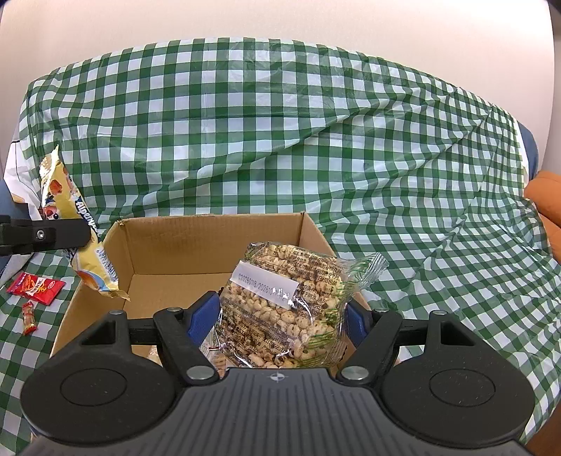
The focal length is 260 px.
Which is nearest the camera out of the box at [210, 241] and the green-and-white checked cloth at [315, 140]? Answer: the box
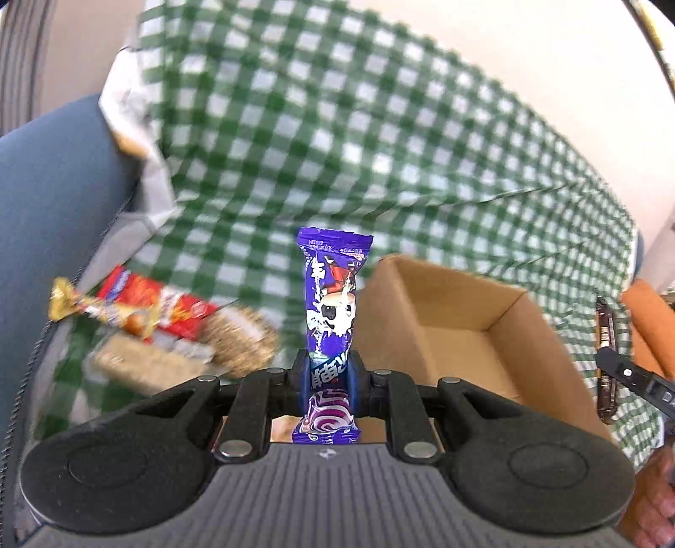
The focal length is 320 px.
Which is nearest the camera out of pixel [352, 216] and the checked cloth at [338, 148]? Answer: the checked cloth at [338, 148]
